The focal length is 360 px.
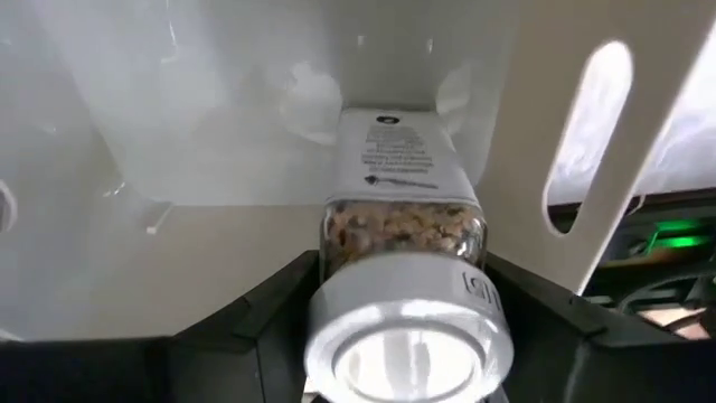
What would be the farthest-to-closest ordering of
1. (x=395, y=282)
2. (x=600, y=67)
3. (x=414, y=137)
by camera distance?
(x=600, y=67), (x=414, y=137), (x=395, y=282)

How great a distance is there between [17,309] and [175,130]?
89 millimetres

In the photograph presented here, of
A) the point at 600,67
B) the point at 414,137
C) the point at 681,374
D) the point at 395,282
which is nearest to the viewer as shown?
the point at 681,374

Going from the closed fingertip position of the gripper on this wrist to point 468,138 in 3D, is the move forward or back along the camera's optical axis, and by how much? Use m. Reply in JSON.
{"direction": "forward", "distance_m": 0.058}

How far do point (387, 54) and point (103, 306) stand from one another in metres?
0.153

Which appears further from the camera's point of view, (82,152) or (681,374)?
(82,152)

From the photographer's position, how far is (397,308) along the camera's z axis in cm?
6.9

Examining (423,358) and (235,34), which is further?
(235,34)

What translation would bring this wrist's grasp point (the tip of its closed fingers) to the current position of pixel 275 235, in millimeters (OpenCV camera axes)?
(-52, -3, 66)

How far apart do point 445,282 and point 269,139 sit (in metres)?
0.123

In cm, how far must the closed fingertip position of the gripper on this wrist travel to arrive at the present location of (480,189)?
8.7

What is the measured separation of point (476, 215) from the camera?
0.299 ft

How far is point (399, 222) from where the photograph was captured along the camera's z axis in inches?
3.50

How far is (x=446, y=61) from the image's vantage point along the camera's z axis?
0.148 meters

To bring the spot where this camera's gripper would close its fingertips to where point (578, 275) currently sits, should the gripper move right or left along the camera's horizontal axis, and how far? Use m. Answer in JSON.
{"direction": "right", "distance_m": 0.053}

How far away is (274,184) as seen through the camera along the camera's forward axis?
0.602ft

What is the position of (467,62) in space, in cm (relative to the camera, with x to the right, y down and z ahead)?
(4.3, -5.8, 14.9)

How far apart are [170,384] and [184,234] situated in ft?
0.511

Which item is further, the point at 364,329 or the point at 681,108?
the point at 681,108

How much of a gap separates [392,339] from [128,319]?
0.398ft

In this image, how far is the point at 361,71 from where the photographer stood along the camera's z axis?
0.496ft

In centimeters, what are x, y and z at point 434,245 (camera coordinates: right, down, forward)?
(1.7, 1.0, 8.6)

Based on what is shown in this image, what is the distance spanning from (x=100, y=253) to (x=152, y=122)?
62 millimetres

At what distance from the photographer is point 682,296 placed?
8.04 inches

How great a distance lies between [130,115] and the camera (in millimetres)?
165

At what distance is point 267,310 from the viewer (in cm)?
6.8

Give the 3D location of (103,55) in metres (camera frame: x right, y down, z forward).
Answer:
(-0.107, -0.061, 0.149)
